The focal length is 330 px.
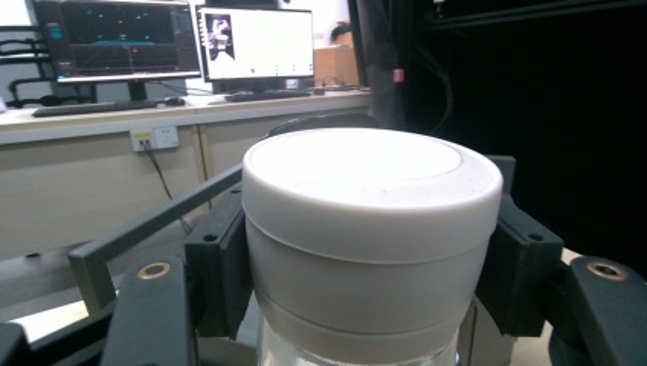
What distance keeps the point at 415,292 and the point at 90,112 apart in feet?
5.546

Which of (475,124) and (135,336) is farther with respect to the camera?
(475,124)

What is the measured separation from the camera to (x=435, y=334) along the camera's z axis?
6.9cm

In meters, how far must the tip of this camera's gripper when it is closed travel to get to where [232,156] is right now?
1.549

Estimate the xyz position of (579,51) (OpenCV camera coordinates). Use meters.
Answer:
(0.863, -0.449, 1.111)

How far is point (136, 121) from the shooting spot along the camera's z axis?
132.7cm

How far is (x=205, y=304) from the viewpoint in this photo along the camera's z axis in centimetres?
7.3

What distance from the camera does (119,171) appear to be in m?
1.361

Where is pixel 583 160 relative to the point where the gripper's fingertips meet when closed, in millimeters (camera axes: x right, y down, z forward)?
(910, -89, 1049)

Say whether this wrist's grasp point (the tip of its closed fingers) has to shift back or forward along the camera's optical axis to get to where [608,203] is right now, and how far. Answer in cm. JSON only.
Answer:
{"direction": "forward", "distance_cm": 100.6}

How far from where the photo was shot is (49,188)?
1.260m

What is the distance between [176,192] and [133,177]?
18.4 cm

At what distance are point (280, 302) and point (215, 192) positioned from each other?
0.221 meters

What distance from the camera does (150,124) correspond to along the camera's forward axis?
1354mm

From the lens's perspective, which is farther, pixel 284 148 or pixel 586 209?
pixel 586 209

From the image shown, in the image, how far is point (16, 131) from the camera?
1.155 metres

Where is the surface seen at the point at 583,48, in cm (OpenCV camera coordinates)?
(86.8, -45.4, 109.8)

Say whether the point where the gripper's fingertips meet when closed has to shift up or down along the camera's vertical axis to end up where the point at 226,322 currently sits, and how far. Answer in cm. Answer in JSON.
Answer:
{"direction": "down", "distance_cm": 2.4}

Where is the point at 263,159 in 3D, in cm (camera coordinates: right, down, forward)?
(-1.4, -0.5, 7.4)

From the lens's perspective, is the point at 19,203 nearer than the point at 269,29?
Yes

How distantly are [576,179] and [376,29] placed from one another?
968 mm

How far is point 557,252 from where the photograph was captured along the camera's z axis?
0.226ft

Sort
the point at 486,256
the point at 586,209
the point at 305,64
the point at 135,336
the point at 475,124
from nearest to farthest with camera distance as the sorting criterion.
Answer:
the point at 135,336 → the point at 486,256 → the point at 586,209 → the point at 475,124 → the point at 305,64

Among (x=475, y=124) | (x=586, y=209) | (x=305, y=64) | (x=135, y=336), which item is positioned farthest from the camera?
(x=305, y=64)

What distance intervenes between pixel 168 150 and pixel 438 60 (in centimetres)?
126.9

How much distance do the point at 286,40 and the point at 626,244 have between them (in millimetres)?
1728

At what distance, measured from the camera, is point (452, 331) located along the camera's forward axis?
2.92 inches
